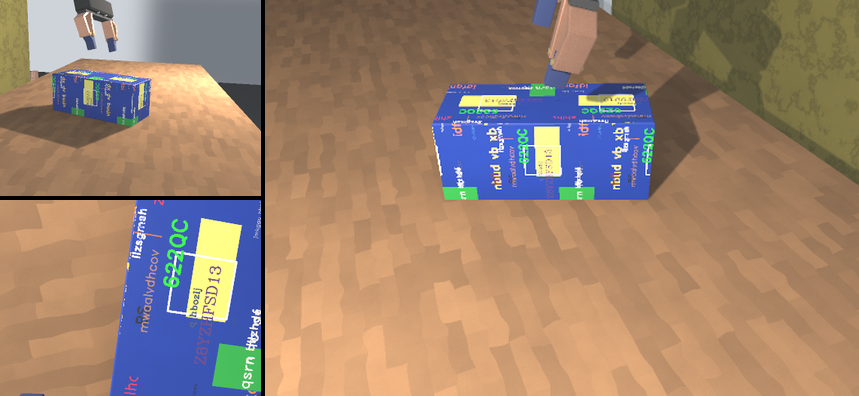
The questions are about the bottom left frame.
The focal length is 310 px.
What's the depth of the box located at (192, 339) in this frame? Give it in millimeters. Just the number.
152
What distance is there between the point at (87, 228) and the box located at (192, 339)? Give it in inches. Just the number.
5
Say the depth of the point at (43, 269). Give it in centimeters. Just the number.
23
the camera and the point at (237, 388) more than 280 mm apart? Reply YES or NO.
NO
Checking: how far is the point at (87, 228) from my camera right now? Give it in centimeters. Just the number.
23
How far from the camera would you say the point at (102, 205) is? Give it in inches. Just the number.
9
